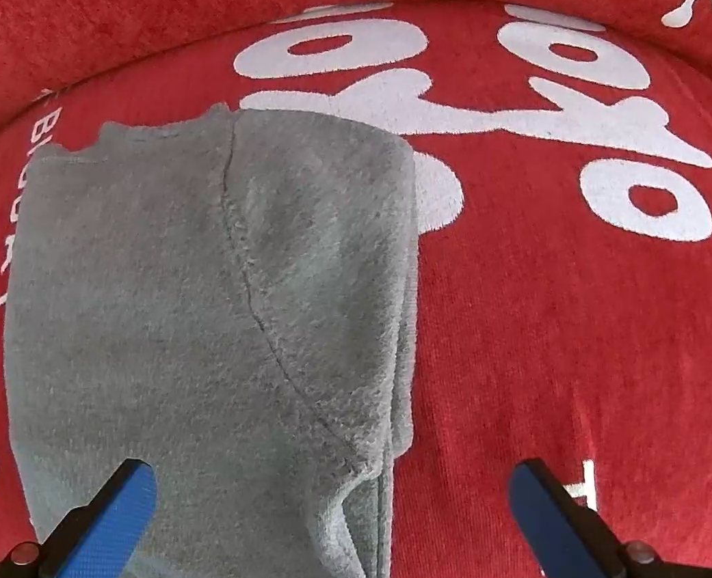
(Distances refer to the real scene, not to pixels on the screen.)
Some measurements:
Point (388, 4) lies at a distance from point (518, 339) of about 28 cm.
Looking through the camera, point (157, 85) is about 28 cm away.
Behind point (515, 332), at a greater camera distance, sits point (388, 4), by 8 cm.
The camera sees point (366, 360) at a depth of 17 cm.
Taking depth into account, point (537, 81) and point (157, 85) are 28 cm apart.
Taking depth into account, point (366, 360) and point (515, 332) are 9 cm apart.
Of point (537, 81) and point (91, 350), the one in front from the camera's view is point (91, 350).
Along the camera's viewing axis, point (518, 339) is 21 cm out.
